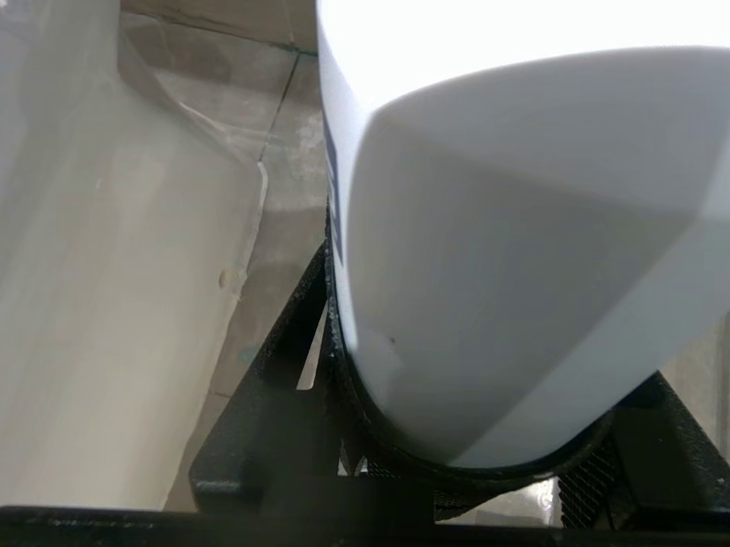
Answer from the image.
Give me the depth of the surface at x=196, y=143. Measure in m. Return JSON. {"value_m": 0.372}
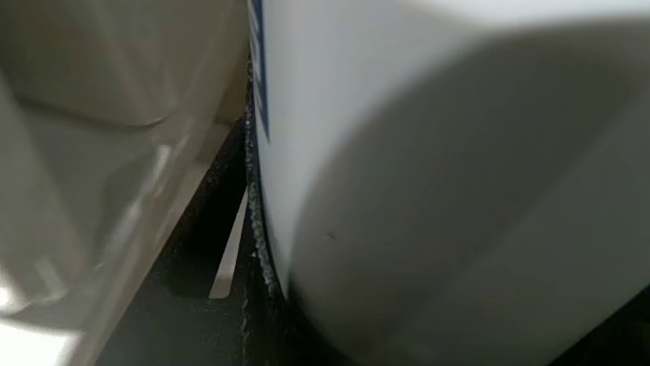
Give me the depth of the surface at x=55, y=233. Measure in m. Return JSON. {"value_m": 0.186}
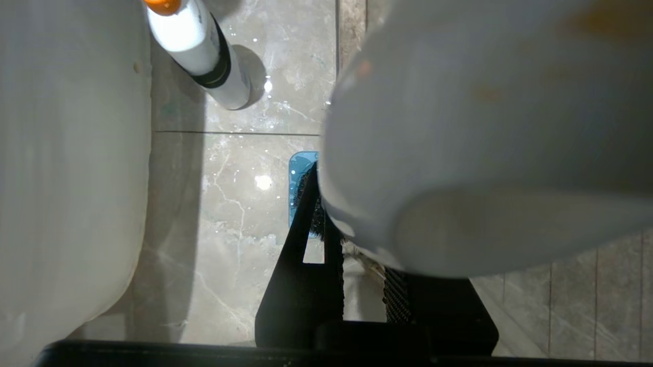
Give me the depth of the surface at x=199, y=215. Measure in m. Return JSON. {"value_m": 0.543}
